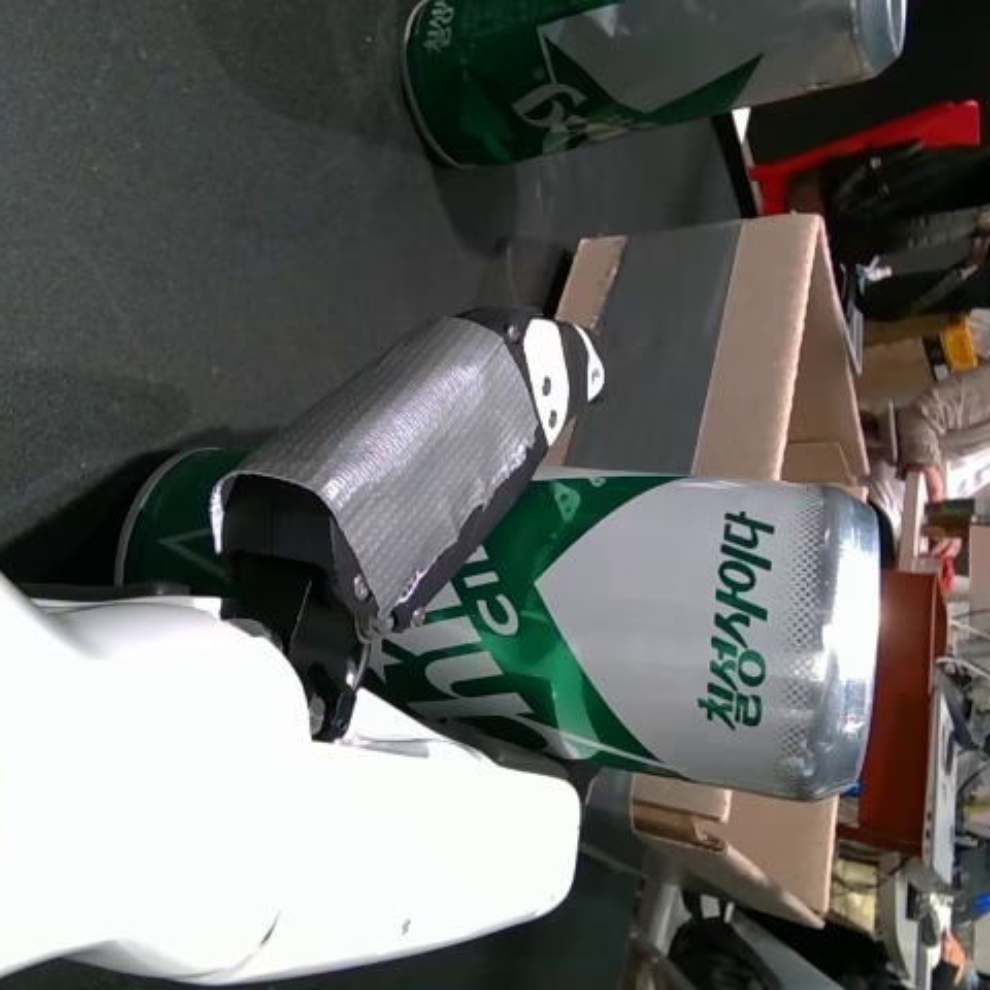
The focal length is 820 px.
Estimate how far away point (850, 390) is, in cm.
35.8
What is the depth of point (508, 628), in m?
0.129
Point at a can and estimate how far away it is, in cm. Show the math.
Pixel: (510, 81)
Opposite edges: (405, 82), (844, 82)
Size in the image = 844 - 405 = 439 px
Physical size ≈ 12.2 cm
Distance from the camera = focal length · physical size / size in the image = 820 · 12.2 / 439 = 22.8 cm
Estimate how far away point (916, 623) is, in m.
1.234
